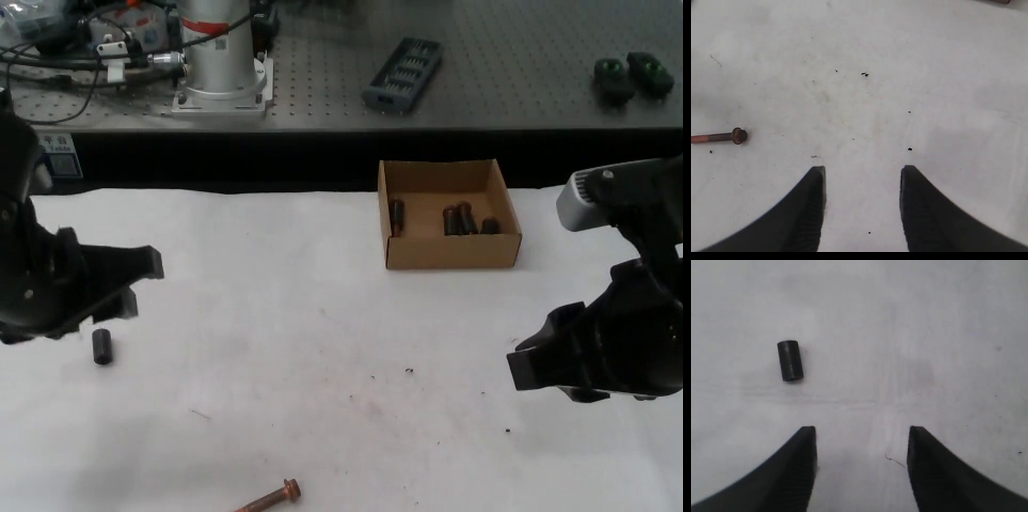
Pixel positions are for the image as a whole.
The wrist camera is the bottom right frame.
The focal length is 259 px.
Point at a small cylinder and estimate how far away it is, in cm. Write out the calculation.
Position in the image: (790, 360)
Opposite edges: (787, 340), (793, 380)
Apparent size = √((793 − 787)² + (380 − 340)²) = 40 px
True size ≈ 3.6 cm
Depth = focal length × true size / apparent size = 259 × 3.6 / 40 = 23.3 cm
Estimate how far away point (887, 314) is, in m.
0.275
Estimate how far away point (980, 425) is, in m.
0.278
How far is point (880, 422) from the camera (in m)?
0.253
